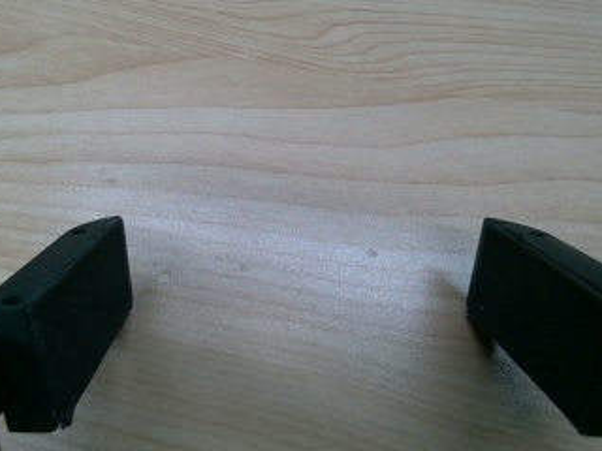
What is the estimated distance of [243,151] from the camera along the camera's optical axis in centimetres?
12.0

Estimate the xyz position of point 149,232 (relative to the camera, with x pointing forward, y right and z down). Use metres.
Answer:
(0.106, -0.040, 0.002)

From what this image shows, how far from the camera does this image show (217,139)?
0.397 ft

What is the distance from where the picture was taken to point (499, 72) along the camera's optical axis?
0.14m

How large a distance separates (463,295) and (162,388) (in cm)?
7.5

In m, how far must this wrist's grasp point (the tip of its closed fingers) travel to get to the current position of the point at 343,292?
0.02

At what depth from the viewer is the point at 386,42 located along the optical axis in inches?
5.72

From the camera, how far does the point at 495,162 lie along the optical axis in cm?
12.5

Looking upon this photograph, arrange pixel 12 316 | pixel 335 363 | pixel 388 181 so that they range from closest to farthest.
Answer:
pixel 12 316 → pixel 335 363 → pixel 388 181

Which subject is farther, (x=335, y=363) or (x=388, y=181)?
(x=388, y=181)

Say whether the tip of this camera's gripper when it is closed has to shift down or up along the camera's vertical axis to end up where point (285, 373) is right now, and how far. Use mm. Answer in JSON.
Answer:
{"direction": "down", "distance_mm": 27}

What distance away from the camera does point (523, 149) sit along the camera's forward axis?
128 millimetres

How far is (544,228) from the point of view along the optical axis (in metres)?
0.12

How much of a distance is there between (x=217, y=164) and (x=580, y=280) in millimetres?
88

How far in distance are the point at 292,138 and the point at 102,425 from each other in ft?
0.29

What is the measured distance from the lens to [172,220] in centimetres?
10.8

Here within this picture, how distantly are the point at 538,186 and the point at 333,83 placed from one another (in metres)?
0.07

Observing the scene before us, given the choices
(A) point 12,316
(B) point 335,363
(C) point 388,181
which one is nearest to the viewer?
(A) point 12,316

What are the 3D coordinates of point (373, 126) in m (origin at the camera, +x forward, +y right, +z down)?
(0.127, 0.022, -0.030)

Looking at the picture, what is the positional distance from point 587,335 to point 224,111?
105 mm

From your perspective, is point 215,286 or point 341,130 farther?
point 341,130

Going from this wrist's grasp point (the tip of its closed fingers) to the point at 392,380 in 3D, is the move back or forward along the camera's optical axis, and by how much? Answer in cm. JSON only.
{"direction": "back", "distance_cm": 1.8}

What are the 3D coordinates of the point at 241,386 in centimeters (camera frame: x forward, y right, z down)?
(9.1, -1.3, 3.6)

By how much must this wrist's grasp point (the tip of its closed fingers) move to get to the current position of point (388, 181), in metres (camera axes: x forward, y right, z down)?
(0.006, 0.026, -0.019)

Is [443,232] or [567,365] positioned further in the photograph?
[443,232]

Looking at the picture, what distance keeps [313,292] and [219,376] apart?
0.03 m

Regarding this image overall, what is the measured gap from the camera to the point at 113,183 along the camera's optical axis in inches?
4.40
